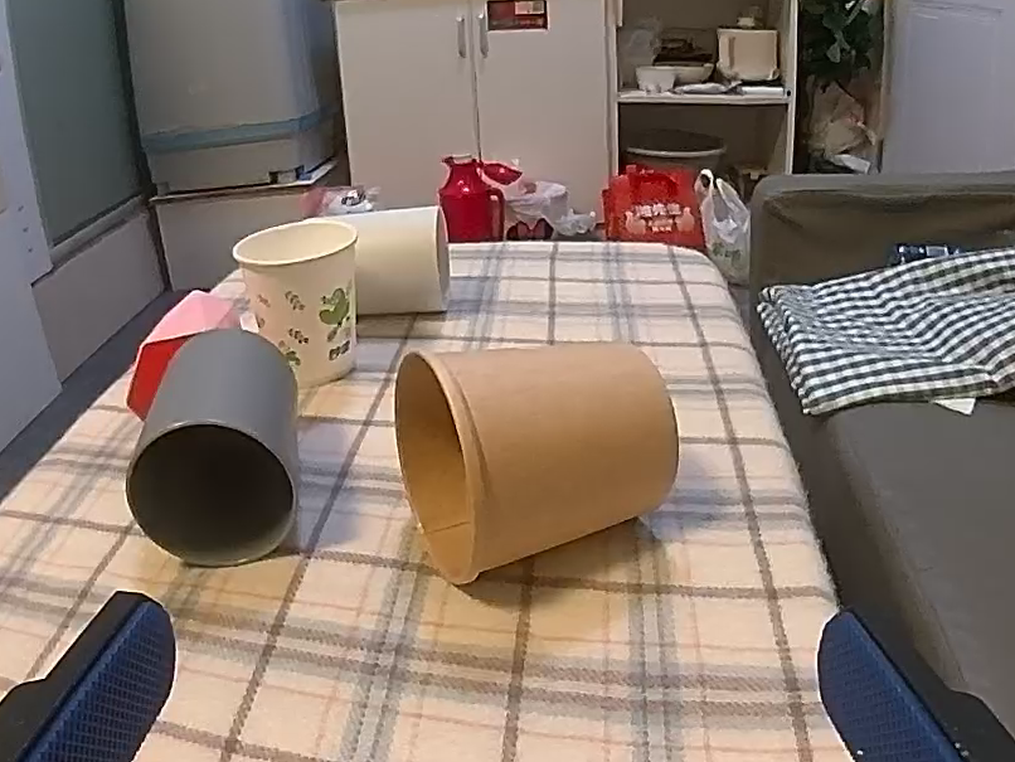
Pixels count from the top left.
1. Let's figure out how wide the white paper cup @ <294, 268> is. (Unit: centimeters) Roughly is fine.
6 centimeters
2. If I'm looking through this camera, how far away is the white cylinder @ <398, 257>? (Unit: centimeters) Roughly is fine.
49 centimeters
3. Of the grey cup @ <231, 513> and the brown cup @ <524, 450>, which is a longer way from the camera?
the grey cup
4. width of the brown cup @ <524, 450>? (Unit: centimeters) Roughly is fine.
7 centimeters
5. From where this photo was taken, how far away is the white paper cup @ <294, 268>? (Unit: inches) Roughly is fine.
16 inches
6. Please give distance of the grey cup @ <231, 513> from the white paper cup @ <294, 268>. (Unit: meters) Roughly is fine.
0.14 meters
